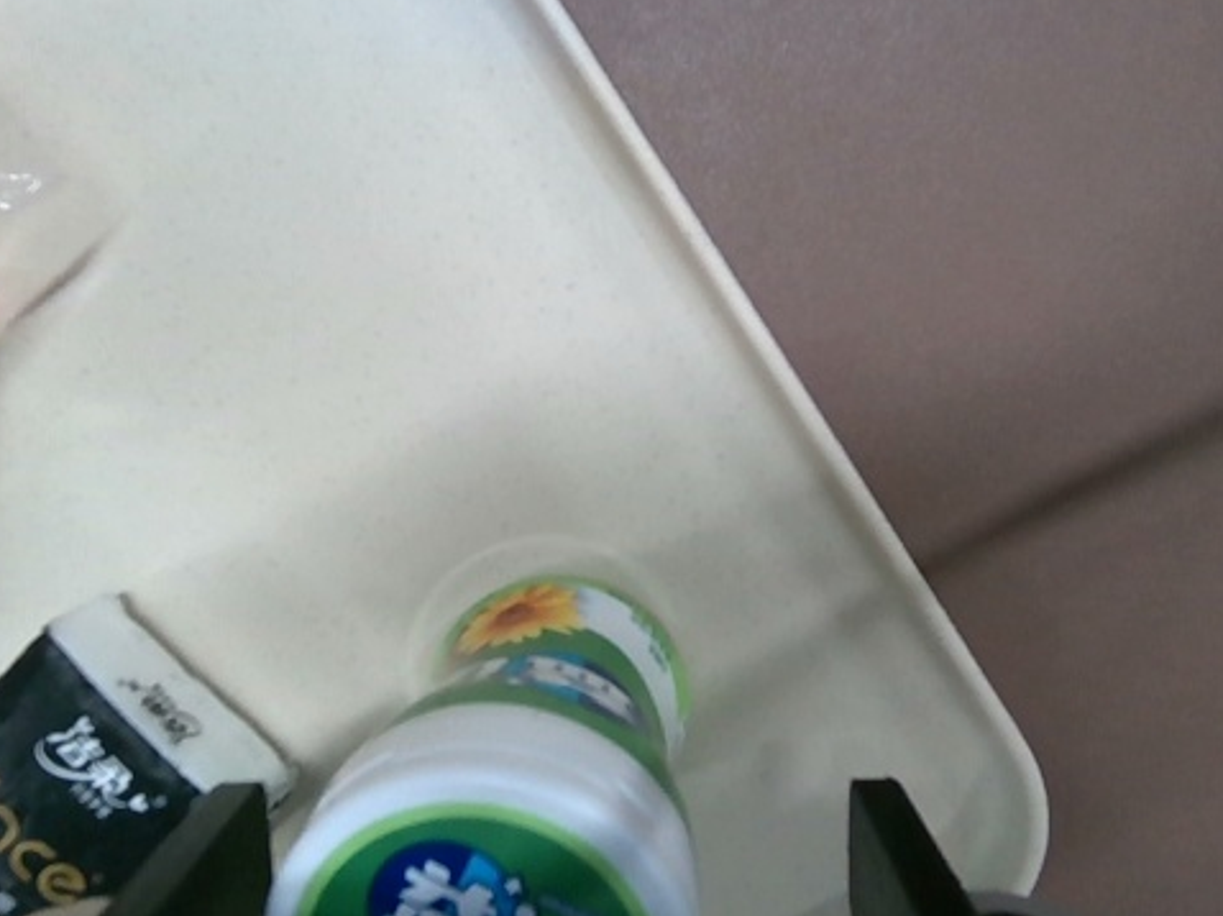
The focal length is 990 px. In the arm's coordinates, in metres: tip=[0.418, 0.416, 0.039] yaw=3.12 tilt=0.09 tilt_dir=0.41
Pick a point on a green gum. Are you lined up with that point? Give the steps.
Green gum: pixel (492, 912)
Where the gripper would land: (568, 790)
Gap right in the picture: about -0.002 m
Gap up in the picture: about 0.007 m, ignoring height (the point only appears below the landing spot because of the viewpoint)
Picture right, in the arm's axes = (cos(yaw), sin(yaw)) = (cos(3.12), sin(3.12)) = (-1.000, 0.022)
Picture up, in the arm's axes = (-sin(yaw), cos(yaw)) = (-0.022, -1.000)
Move = gap right * picture right + gap up * picture up = -0.002 * (-1.000, 0.022) + 0.007 * (-0.022, -1.000) = (0.002, -0.007) m
New position = tip + move = (0.418, 0.416) + (0.002, -0.007) = (0.420, 0.409) m
Length of the move = sqrt(0.002^2 + (-0.007)^2) = 0.007 m
Lined up (within 0.02 m)? 0.007 < 0.02, so yes
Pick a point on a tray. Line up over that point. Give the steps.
Tray: pixel (315, 346)
Where the gripper would land: (568, 790)
Gap right in the picture: about -0.052 m
Gap up in the picture: about 0.068 m
Picture right, in the arm's axes = (cos(yaw), sin(yaw)) = (cos(3.12), sin(3.12)) = (-1.000, 0.022)
Picture up, in the arm's axes = (-sin(yaw), cos(yaw)) = (-0.022, -1.000)
Move = gap right * picture right + gap up * picture up = -0.052 * (-1.000, 0.022) + 0.068 * (-0.022, -1.000) = (0.051, -0.069) m
New position = tip + move = (0.418, 0.416) + (0.051, -0.069) = (0.469, 0.347) m
Length of the move = sqrt(0.051^2 + (-0.069)^2) = 0.086 m
Lined up already (within 0.02 m)? 0.086 >= 0.02, so no
